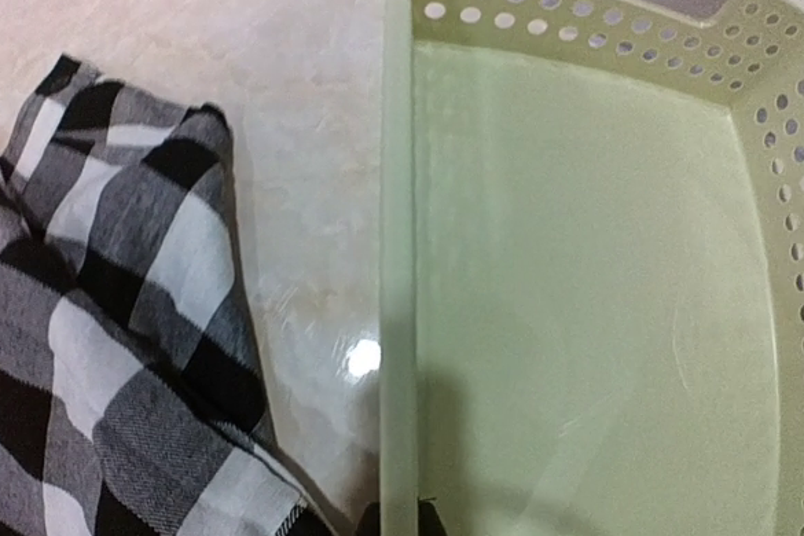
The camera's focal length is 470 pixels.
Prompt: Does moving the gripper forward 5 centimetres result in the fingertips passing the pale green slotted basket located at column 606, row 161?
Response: No

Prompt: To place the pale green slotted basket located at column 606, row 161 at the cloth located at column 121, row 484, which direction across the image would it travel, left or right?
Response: left

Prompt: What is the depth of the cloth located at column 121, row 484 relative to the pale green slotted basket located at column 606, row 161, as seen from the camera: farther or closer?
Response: closer

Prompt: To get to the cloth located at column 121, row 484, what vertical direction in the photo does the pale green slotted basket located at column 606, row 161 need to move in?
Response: down

